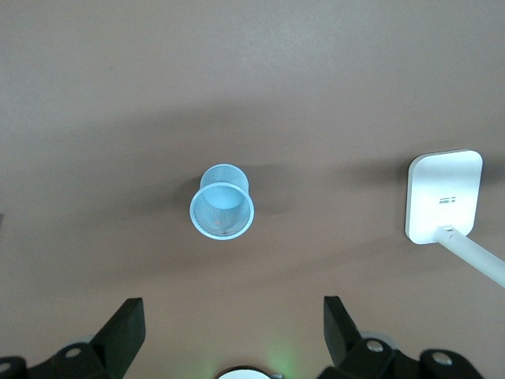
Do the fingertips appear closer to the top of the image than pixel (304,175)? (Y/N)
N
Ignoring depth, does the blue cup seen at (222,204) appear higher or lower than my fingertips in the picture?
higher
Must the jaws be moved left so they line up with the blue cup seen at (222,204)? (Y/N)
Y
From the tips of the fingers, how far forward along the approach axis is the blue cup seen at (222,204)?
roughly 14.3 in
